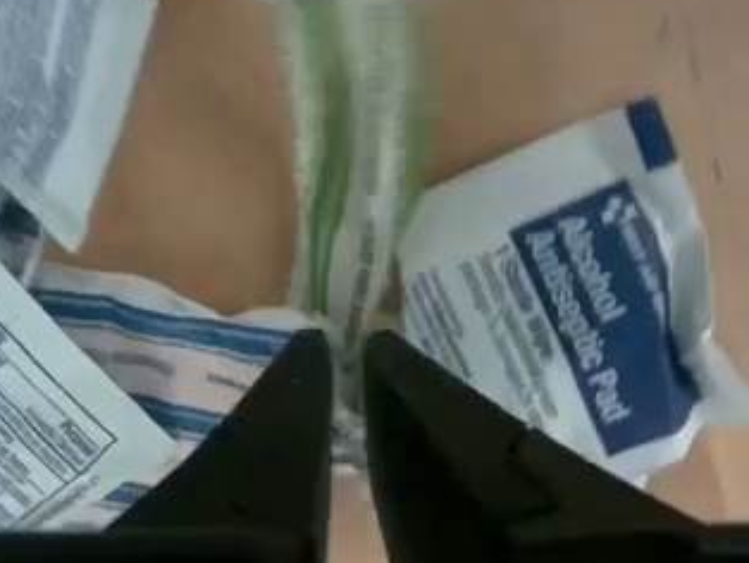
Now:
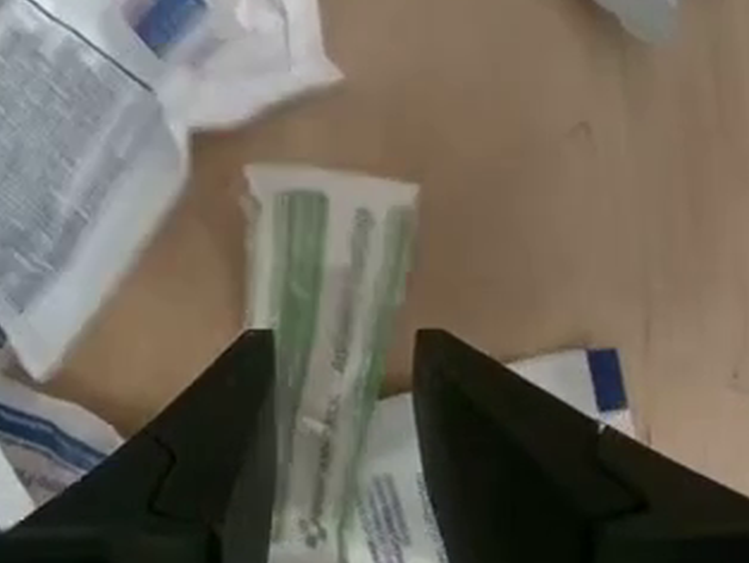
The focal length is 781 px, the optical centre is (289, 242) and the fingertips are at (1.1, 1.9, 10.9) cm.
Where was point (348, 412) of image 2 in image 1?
[388, 217]
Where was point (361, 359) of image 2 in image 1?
[391, 161]
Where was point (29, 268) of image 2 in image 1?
[33, 140]
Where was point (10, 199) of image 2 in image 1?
out of view
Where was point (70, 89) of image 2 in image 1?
out of view
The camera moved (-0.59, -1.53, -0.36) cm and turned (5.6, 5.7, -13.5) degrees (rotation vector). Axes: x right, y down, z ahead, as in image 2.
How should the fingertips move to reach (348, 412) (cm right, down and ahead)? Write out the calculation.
Match in image 1: (388, 217)
Lens distortion: small
Corrected for the turn = (388, 217) rotated by (-5.6, -5.7, 13.5) degrees = (305, 307)
Disparity in y = 307 - 412 = -105 px
Pixels from centre = 307 - 242 = 65 px
Depth = (focal length · move down - pixels from centre · move ahead) / disparity = (781 · (-1.53) - 65 · (-0.36)) / (-105) = (-1194.93 - (-23.4)) / (-105) = -1171.53 / (-105) = 11.2 cm
Right of the camera = (x - centre x) · depth / focal length = (348 - 289) · 11.2 / 781 = 0.8 cm
Down from the camera = (y - centre y) · depth / focal length = (412 - 242) · 11.2 / 781 = 2.4 cm
From the fingertips = (right, down, depth) - fingertips = (0.8, 2.4, 11.2) - (1.1, 1.9, 10.9) = (-0.3, 0.5, 0.3) cm
Between the fingers? yes
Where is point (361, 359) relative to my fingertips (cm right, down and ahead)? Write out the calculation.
Match in image 1: (391, 161)
Lens distortion: small
Corrected for the turn = (391, 161) rotated by (-5.6, -5.7, 13.5) degrees = (320, 254)
Disparity in y = 254 - 359 = -105 px
Pixels from centre = 254 - 242 = 12 px
Depth = (focal length · move down - pixels from centre · move ahead) / disparity = (781 · (-1.53) - 12 · (-0.36)) / (-105) = (-1194.93 - (-4.32)) / (-105) = -1190.61 / (-105) = 11.3 cm
Right of the camera = (x - centre x) · depth / focal length = (361 - 289) · 11.3 / 781 = 1.0 cm
Down from the camera = (y - centre y) · depth / focal length = (359 - 242) · 11.3 / 781 = 1.7 cm
From the fingertips = (right, down, depth) - fingertips = (1.0, 1.7, 11.3) - (1.1, 1.9, 10.9) = (-0.1, -0.2, 0.4) cm
Between the fingers? yes
